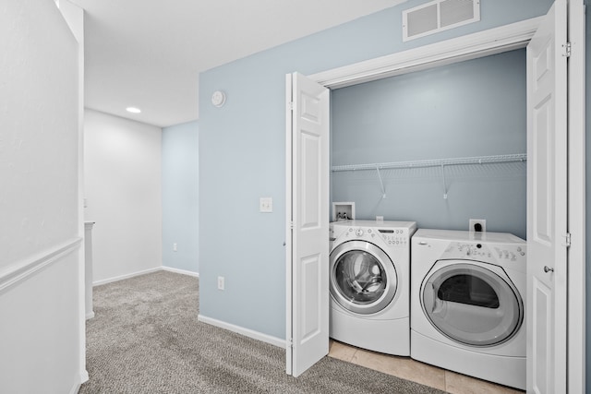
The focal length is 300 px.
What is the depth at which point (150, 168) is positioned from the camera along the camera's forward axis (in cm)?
493

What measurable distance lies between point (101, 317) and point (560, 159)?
3738 mm

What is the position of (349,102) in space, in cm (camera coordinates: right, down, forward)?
(57, -99, 318)

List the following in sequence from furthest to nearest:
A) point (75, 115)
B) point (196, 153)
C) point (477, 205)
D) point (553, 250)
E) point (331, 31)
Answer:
point (196, 153), point (477, 205), point (331, 31), point (75, 115), point (553, 250)

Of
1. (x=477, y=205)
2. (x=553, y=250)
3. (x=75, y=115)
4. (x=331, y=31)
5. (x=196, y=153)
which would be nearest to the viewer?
(x=553, y=250)

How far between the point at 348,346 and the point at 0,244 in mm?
2265

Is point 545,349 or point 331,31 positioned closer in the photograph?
point 545,349

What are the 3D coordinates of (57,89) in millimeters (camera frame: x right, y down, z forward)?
(-1246, -566, 1586)

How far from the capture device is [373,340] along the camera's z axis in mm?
2307

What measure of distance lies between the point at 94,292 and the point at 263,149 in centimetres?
306

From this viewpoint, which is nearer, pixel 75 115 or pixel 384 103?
pixel 75 115

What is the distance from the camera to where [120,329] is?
2719 mm

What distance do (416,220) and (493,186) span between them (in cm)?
68

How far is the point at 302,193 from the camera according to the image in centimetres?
204

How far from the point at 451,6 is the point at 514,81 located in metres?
1.12

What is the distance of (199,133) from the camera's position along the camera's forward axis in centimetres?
296

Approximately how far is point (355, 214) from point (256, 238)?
1.11 m

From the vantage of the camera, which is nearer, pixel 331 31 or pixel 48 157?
pixel 48 157

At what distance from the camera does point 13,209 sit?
3.73 ft

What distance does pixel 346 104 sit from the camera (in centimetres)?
320

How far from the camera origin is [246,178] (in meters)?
2.65

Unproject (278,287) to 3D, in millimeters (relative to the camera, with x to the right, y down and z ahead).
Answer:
(-141, 744, 2488)

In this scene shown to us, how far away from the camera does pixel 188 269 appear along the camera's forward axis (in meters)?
4.78
